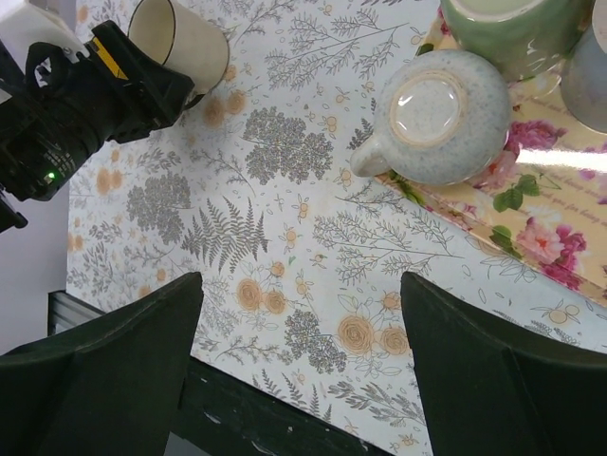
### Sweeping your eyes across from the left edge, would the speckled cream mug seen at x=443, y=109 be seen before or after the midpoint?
after

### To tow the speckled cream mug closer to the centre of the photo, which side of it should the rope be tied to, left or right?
left

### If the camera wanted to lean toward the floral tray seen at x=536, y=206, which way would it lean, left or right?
right

